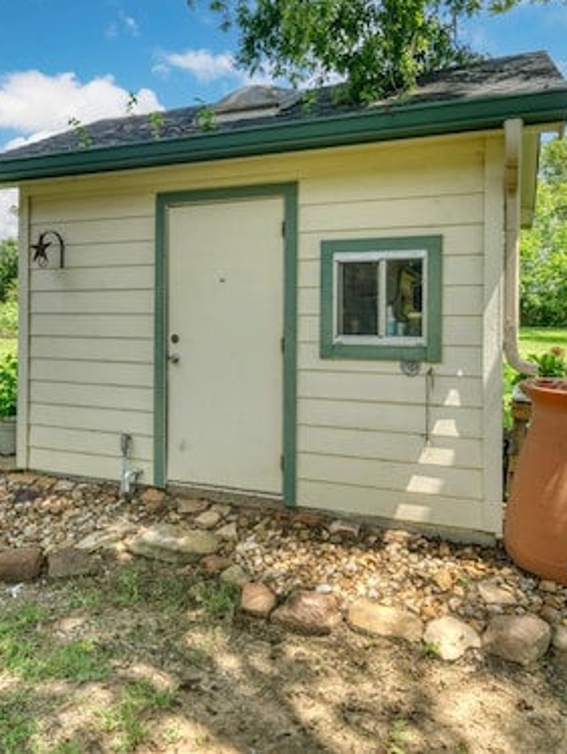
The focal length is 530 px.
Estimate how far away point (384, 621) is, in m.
2.313
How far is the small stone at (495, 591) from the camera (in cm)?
247.9
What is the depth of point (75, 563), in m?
2.828
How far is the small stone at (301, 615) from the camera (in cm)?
235.5
